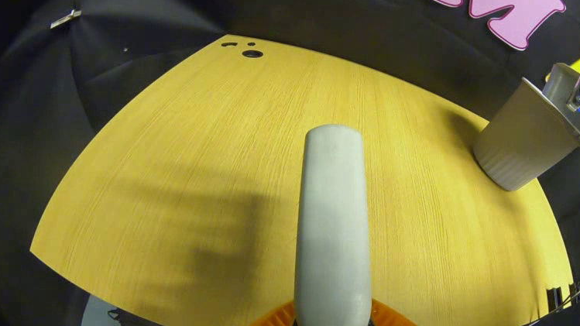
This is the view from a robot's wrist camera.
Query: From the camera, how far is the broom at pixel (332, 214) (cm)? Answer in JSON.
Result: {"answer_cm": 11.8}
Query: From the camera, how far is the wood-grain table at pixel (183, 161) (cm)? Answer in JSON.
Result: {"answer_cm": 30.6}
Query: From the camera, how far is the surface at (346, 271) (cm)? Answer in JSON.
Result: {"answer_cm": 10.1}
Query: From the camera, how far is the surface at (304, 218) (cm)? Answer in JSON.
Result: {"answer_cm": 12.2}
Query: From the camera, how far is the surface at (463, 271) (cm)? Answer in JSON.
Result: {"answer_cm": 25.2}
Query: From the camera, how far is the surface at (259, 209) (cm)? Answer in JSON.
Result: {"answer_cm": 27.8}
